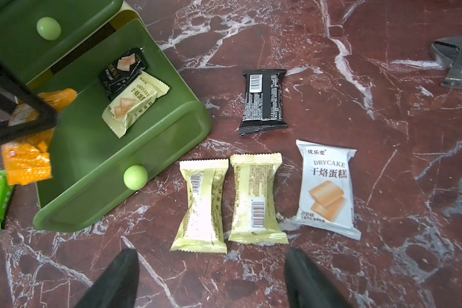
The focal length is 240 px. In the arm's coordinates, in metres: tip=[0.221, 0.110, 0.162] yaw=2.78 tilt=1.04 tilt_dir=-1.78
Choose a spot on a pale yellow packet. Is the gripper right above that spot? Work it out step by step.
Pale yellow packet: pixel (200, 232)
Spot straight below the gripper: (253, 275)
Offset right in the image ≈ -0.044 m
Offset up in the image ≈ 0.031 m
Image right, in the arm's axes = (cos(yaw), sin(yaw)) = (cos(2.78), sin(2.78)) = (-0.935, 0.354)
Image up, in the arm's axes = (-sin(yaw), cos(yaw)) = (-0.354, -0.935)
Move = offset right × image right + offset up × image up = -0.044 × (-0.935, 0.354) + 0.031 × (-0.354, -0.935) = (0.030, -0.045) m
Target = tip + move = (0.221, 0.110) + (0.030, -0.045) = (0.251, 0.065) m
Distance to move = √(0.030² + (-0.045)²) = 0.054 m
Lined up (within 0.02 m)? 0.054 ≥ 0.02, so no
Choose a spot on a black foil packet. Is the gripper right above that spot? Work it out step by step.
Black foil packet: pixel (262, 117)
Spot straight below the gripper: (253, 275)
Offset right in the image ≈ 0.025 m
Offset up in the image ≈ 0.142 m
Image right, in the arm's axes = (cos(yaw), sin(yaw)) = (cos(2.78), sin(2.78)) = (-0.935, 0.354)
Image up, in the arm's axes = (-sin(yaw), cos(yaw)) = (-0.354, -0.935)
Move = offset right × image right + offset up × image up = 0.025 × (-0.935, 0.354) + 0.142 × (-0.354, -0.935) = (-0.074, -0.124) m
Target = tip + move = (0.221, 0.110) + (-0.074, -0.124) = (0.147, -0.014) m
Distance to move = √((-0.074)² + (-0.124)²) = 0.144 m
Lined up (within 0.02 m)? 0.144 ≥ 0.02, so no
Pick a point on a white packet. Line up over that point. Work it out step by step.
White packet: pixel (325, 210)
Spot straight below the gripper: (253, 275)
Offset right in the image ≈ 0.069 m
Offset up in the image ≈ 0.045 m
Image right, in the arm's axes = (cos(yaw), sin(yaw)) = (cos(2.78), sin(2.78)) = (-0.935, 0.354)
Image up, in the arm's axes = (-sin(yaw), cos(yaw)) = (-0.354, -0.935)
Move = offset right × image right + offset up × image up = 0.069 × (-0.935, 0.354) + 0.045 × (-0.354, -0.935) = (-0.080, -0.018) m
Target = tip + move = (0.221, 0.110) + (-0.080, -0.018) = (0.141, 0.092) m
Distance to move = √((-0.080)² + (-0.018)²) = 0.082 m
Lined up before the move (within 0.02 m)? 0.082 ≥ 0.02, so no
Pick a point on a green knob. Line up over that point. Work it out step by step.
Green knob: pixel (48, 28)
Spot straight below the gripper: (253, 275)
Offset right in the image ≈ -0.200 m
Offset up in the image ≈ 0.225 m
Image right, in the arm's axes = (cos(yaw), sin(yaw)) = (cos(2.78), sin(2.78)) = (-0.935, 0.354)
Image up, in the arm's axes = (-sin(yaw), cos(yaw)) = (-0.354, -0.935)
Move = offset right × image right + offset up × image up = -0.200 × (-0.935, 0.354) + 0.225 × (-0.354, -0.935) = (0.107, -0.281) m
Target = tip + move = (0.221, 0.110) + (0.107, -0.281) = (0.328, -0.171) m
Distance to move = √(0.107² + (-0.281)²) = 0.301 m
Lined up before the move (within 0.02 m)? 0.301 ≥ 0.02, so no
